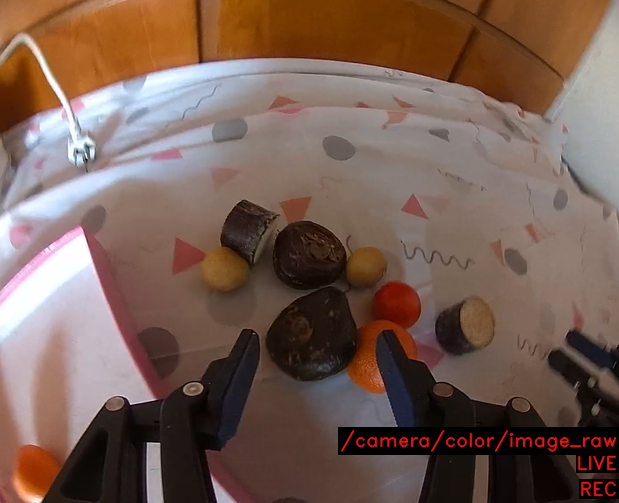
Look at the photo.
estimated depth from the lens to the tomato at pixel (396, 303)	152 mm
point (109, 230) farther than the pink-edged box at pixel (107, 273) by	27 mm
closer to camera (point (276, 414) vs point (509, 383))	point (276, 414)
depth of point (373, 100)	301 mm
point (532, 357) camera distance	164 mm
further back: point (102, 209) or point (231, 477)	point (102, 209)
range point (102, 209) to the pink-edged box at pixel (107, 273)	67 mm
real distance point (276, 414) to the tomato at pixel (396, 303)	92 mm
